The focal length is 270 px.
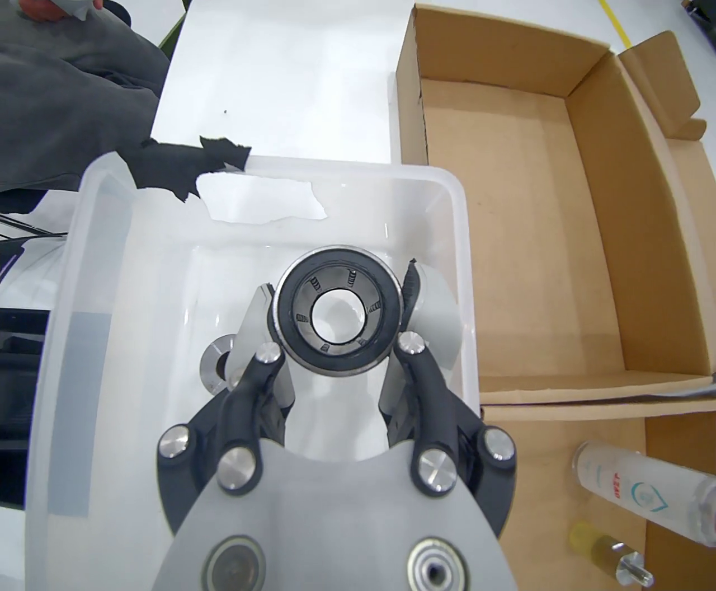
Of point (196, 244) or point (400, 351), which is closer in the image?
point (400, 351)

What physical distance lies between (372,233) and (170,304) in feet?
0.555

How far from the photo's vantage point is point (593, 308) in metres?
0.235

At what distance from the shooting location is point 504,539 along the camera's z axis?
187mm

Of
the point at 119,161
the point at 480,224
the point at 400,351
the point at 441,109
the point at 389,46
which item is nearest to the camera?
the point at 400,351

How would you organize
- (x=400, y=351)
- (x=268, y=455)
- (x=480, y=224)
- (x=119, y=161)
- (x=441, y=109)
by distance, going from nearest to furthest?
1. (x=268, y=455)
2. (x=400, y=351)
3. (x=119, y=161)
4. (x=480, y=224)
5. (x=441, y=109)

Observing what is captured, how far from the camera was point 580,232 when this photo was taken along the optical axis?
0.252 metres

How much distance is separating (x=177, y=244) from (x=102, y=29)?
15.74 inches

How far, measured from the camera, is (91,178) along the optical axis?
0.126m

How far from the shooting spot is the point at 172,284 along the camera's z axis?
0.213 meters

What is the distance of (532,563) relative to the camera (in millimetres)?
184

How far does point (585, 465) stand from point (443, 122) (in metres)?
0.331

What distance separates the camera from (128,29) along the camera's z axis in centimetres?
35.7

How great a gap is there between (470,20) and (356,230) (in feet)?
0.740

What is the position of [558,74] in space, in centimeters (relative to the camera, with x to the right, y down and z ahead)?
(22.6, -22.8, 26.5)

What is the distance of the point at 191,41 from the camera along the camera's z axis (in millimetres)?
273

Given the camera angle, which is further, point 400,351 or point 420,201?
point 420,201

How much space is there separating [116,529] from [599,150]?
534mm

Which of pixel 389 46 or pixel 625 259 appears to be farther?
pixel 389 46

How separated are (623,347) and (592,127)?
227 mm

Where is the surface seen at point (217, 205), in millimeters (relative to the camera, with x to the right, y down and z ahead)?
(-86, -51, 171)

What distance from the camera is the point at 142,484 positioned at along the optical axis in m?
0.179

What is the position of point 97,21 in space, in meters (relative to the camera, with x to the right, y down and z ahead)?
(-0.355, -0.370, 0.323)
